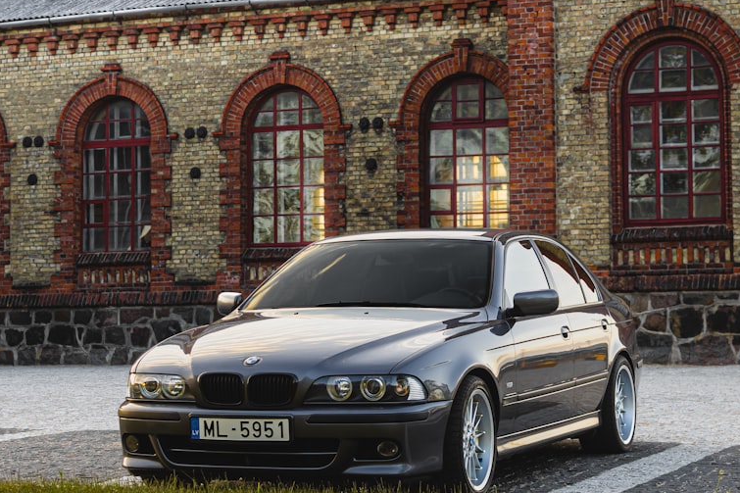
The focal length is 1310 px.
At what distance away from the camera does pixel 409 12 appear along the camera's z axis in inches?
867

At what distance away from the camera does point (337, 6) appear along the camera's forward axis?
2243 cm

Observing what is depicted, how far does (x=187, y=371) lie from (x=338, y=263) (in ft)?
5.48

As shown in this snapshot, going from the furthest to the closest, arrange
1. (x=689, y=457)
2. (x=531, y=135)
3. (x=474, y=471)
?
(x=531, y=135), (x=689, y=457), (x=474, y=471)

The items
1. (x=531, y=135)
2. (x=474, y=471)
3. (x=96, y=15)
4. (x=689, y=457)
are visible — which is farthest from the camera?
(x=96, y=15)

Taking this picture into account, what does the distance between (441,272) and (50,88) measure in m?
17.8

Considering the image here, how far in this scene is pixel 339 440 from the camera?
21.1ft

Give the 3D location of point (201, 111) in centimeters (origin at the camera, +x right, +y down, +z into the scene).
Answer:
(-299, -240, 2322)

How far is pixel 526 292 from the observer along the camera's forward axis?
7565mm

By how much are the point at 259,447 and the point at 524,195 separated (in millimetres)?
13898

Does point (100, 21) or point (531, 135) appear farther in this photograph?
point (100, 21)

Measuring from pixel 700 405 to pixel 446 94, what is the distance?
10.4m

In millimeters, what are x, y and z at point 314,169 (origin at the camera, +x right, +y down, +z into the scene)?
(-973, -1348, 22796)

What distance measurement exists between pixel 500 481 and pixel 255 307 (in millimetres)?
1817

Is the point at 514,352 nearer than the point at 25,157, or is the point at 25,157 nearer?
the point at 514,352

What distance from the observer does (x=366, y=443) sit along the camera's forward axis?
254 inches

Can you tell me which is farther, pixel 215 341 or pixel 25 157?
pixel 25 157

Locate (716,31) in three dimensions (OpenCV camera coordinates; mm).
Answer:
(5127, -3171, 19504)

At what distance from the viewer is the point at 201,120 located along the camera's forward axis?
23.2 metres

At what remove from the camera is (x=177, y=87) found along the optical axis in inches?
922

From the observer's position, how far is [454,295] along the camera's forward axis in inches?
302

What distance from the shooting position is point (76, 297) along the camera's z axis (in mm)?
23410

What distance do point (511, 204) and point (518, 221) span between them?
0.29 meters
